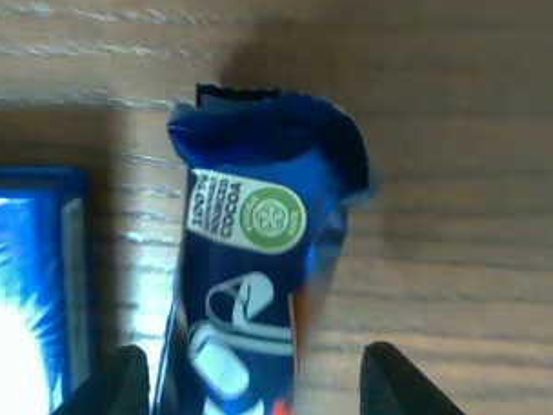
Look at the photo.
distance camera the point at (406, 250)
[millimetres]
118mm
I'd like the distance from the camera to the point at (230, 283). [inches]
3.7in
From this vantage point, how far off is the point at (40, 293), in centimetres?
9.7cm
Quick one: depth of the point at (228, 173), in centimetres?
9.1cm
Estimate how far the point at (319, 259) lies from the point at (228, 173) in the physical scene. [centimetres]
2.0cm
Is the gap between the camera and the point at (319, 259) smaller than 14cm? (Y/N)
Y
